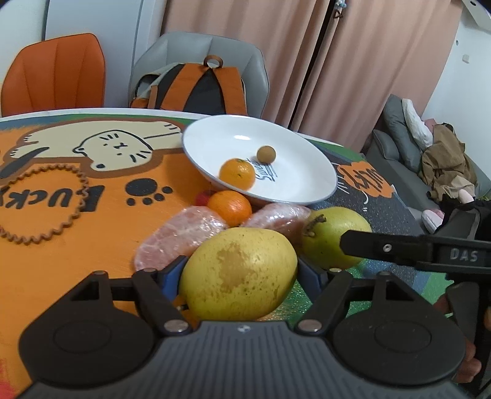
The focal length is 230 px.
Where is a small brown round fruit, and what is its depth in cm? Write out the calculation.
Pixel: (266, 154)
Endpoints: (256, 154), (276, 154)
Apparent size = 276 - 256 = 20 px
Real size ≈ 2.7 cm
Depth = focal length × real size / apparent size = 230 × 2.7 / 20 = 31.1 cm
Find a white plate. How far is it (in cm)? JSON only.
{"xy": [300, 175], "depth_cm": 31.8}
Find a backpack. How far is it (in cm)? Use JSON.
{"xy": [188, 87], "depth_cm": 58.8}
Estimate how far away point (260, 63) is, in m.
0.67
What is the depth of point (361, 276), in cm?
21.7
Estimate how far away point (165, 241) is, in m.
0.16
